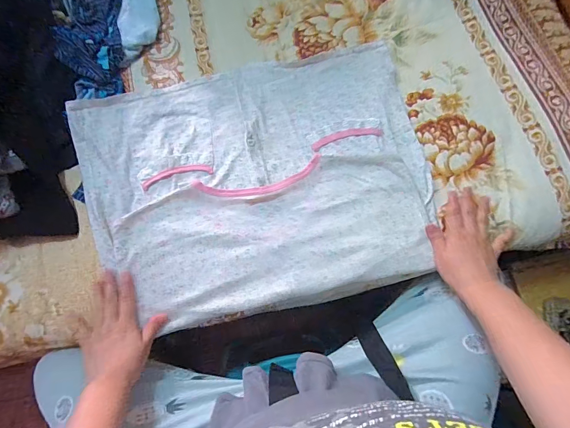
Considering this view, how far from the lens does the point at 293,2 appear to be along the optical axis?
0.667 metres

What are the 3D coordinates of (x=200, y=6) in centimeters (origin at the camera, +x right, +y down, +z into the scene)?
(-15.9, -38.8, 65.5)

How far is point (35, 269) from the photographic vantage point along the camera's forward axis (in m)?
0.503

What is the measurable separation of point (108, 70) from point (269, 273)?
1.441 ft

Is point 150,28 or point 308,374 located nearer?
point 308,374

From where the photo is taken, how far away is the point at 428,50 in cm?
63.2

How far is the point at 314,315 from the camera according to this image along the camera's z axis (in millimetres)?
834

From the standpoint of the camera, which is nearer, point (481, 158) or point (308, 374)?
point (308, 374)

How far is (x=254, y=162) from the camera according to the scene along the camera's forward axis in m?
0.557

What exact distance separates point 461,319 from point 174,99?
21.85 inches

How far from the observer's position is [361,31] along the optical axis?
2.129 ft

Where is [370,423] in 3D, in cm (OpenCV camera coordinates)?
(5.8, 14.4, 24.9)

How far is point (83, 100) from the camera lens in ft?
1.790

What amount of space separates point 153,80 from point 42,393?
52.5 centimetres

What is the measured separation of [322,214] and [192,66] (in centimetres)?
35.0

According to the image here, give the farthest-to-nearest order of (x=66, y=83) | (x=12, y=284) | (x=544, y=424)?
1. (x=66, y=83)
2. (x=12, y=284)
3. (x=544, y=424)

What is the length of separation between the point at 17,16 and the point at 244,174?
0.446m

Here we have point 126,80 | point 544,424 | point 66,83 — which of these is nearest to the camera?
point 544,424

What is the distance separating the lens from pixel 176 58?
0.620m

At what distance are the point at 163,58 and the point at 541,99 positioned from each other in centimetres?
62.6

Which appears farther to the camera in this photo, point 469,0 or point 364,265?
point 469,0

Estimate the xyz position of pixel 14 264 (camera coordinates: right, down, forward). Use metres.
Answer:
(-0.403, 0.076, 0.501)

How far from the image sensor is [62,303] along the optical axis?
491 millimetres
